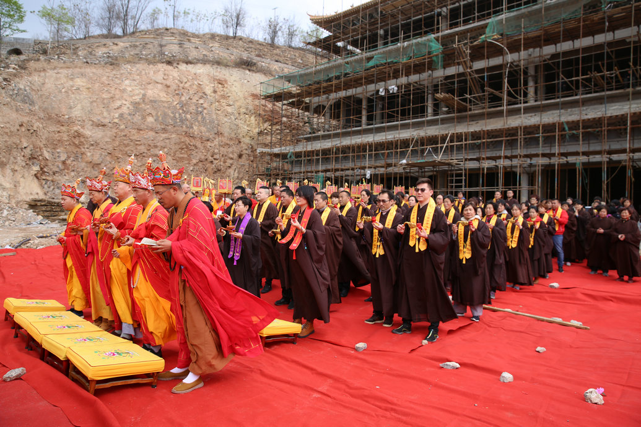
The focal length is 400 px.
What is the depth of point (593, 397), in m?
3.44
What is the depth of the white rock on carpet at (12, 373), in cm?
367.4
